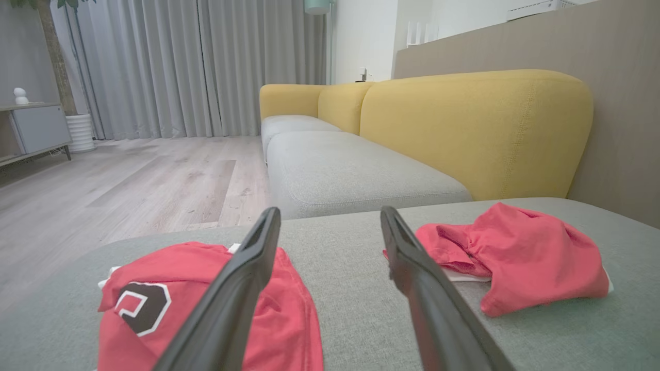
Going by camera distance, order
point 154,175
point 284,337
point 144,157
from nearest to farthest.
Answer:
point 284,337
point 154,175
point 144,157

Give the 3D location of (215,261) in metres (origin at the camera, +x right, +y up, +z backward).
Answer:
(-0.111, -0.063, -0.242)

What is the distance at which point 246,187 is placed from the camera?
161.2 centimetres

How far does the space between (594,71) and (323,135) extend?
1.070m

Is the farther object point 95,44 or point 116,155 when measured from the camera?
point 95,44

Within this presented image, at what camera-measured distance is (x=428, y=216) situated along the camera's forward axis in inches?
18.16

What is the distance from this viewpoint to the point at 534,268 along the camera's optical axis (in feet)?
0.849

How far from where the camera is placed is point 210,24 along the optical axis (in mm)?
2901

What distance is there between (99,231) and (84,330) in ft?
3.803

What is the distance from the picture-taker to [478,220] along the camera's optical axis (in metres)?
0.336

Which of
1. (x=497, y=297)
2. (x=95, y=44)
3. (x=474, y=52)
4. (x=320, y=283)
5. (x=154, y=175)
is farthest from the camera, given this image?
(x=95, y=44)

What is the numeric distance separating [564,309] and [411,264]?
0.986 feet

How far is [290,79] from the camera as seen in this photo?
3.370 m

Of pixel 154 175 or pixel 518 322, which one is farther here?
pixel 154 175

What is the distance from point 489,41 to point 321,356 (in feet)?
4.399

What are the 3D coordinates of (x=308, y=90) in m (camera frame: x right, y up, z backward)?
(-0.229, 1.127, -2.653)

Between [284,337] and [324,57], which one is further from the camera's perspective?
[324,57]

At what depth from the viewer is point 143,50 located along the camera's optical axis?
2.803 m

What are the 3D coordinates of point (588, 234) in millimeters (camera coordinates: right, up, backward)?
(436, -63, -406)

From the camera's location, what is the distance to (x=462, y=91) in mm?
836

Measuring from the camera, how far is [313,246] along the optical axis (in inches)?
14.07

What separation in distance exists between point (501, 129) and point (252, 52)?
328.7cm

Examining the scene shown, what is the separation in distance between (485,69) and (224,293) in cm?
135.6
